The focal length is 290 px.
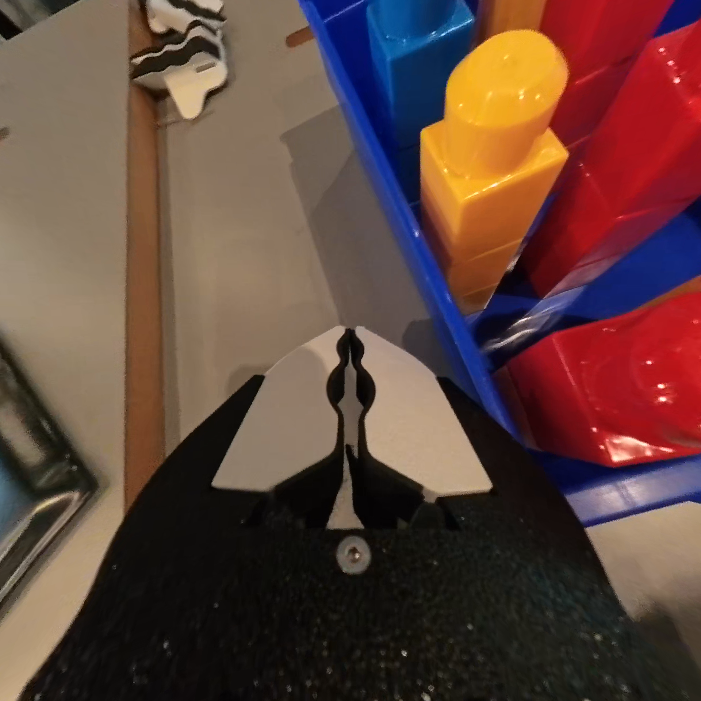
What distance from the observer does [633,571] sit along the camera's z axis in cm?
14.4

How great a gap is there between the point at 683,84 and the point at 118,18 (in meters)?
0.51

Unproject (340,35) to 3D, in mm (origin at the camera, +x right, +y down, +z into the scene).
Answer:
(-6, -189, 176)

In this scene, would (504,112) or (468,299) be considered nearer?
(504,112)

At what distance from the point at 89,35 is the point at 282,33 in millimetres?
222

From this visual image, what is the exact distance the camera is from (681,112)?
8.1 cm

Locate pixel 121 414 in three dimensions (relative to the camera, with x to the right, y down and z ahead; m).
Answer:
(-0.153, 0.043, 0.196)

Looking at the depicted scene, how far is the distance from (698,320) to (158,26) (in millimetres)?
531

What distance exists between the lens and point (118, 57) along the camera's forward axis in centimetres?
30.1

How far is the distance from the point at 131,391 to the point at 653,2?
309mm

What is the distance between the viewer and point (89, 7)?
13.35 inches

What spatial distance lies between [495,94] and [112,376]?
0.26m

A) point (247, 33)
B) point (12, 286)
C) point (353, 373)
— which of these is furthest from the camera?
point (247, 33)

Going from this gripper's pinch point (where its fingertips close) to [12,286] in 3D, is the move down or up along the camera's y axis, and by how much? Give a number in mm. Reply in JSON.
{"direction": "up", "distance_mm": 46}

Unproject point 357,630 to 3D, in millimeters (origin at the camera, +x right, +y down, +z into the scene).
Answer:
(1, 40, 42)

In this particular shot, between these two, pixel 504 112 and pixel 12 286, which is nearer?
pixel 504 112

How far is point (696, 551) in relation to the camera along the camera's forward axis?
14.1 cm

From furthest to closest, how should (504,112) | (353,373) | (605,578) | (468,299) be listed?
(353,373), (468,299), (504,112), (605,578)

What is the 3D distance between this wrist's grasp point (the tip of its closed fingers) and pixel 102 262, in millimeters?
228

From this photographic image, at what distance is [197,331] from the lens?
0.24 metres

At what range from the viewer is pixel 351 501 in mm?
181

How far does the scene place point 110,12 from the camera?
1.065 feet

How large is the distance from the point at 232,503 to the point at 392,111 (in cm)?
17.3

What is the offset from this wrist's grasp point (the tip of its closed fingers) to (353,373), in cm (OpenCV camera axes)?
(0.2, 2.5, 5.5)

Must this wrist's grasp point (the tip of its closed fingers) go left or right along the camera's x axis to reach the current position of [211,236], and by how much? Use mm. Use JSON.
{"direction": "left", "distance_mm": 121}

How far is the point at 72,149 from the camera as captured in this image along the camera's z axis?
281 mm

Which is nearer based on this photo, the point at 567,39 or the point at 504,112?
the point at 504,112
